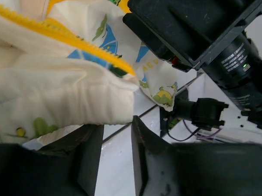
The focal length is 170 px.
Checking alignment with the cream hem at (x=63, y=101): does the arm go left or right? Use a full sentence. To reach the cream hem at (x=63, y=101), the hand has to go left.
